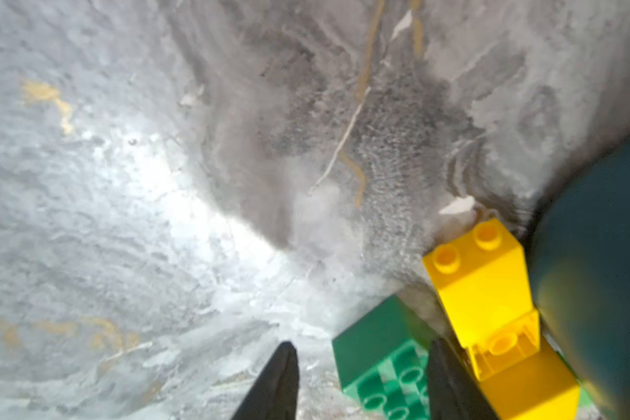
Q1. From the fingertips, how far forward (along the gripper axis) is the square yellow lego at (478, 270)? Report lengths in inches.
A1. 1.0in

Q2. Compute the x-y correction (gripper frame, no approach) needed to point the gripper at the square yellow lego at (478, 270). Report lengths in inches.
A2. 1.6in right, then 0.2in up

